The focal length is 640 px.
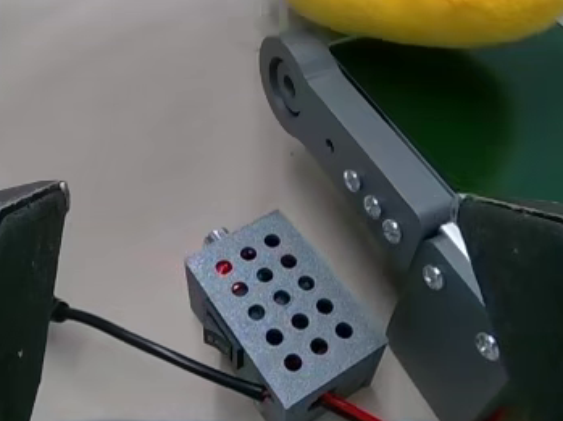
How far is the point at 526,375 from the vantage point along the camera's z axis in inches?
3.53

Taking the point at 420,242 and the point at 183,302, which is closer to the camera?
the point at 420,242

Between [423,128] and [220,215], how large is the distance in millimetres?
89

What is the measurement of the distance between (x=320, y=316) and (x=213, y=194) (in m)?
0.078

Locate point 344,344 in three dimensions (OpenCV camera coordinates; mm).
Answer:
(18, 39, 194)

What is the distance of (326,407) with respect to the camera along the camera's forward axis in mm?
200

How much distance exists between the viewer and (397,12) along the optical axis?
189 mm

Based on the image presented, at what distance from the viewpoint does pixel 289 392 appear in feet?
0.605

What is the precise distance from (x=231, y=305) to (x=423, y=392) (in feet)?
0.230

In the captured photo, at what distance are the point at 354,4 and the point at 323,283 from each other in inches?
3.46

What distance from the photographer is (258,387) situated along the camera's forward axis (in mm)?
192

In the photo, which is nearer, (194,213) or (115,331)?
(115,331)

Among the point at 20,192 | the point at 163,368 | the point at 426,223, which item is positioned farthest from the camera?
the point at 163,368

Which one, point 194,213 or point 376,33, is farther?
point 194,213

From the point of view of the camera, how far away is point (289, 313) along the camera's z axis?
0.653 feet

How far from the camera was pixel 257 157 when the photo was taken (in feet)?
0.873

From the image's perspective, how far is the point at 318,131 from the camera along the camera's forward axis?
212mm

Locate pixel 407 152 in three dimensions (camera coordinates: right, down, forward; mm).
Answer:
(37, -17, 192)

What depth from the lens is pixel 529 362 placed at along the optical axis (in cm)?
8.9

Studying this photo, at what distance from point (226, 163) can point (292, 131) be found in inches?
1.70

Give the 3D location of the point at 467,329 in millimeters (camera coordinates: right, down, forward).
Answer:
(50, 32, 181)

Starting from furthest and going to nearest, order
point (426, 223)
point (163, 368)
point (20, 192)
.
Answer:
point (163, 368), point (426, 223), point (20, 192)
